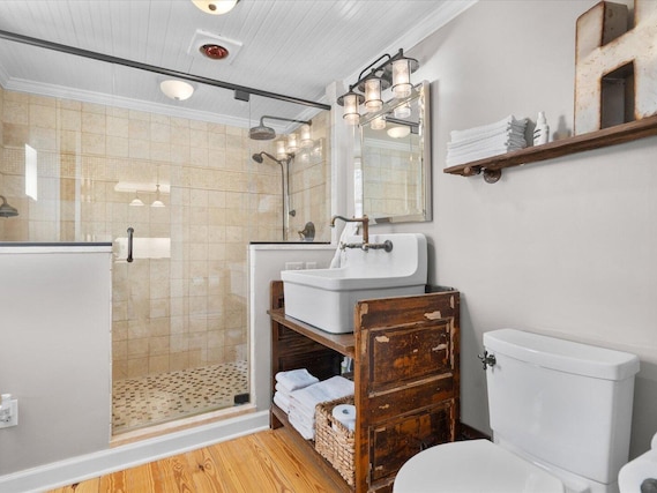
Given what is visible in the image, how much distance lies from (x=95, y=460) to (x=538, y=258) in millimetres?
2172

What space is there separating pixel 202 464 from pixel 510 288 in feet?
5.49

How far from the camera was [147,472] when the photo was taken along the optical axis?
1.69 meters

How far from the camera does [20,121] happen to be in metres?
1.88

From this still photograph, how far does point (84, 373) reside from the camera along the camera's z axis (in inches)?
66.1

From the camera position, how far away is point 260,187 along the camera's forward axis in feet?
7.90

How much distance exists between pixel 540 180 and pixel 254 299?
1.59 meters

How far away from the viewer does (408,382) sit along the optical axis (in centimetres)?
148

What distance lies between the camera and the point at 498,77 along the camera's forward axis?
5.07 ft

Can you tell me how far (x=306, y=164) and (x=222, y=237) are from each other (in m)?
0.78

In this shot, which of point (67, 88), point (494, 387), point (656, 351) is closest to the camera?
point (656, 351)

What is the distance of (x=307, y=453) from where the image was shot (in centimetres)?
174

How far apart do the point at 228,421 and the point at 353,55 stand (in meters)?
2.26

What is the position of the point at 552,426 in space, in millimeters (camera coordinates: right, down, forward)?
(693, 559, 1144)

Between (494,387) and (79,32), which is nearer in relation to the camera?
(494,387)

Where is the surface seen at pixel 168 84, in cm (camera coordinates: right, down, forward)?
(-101, -102, 220)

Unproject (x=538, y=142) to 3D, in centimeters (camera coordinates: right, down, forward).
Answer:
(76, -38, 133)

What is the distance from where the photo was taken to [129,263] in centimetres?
214

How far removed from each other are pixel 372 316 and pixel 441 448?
19.1 inches

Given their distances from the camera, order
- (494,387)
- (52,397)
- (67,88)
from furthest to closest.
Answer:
(67,88)
(52,397)
(494,387)

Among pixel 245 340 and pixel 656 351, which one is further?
pixel 245 340

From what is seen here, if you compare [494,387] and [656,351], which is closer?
[656,351]

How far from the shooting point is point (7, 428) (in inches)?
60.0
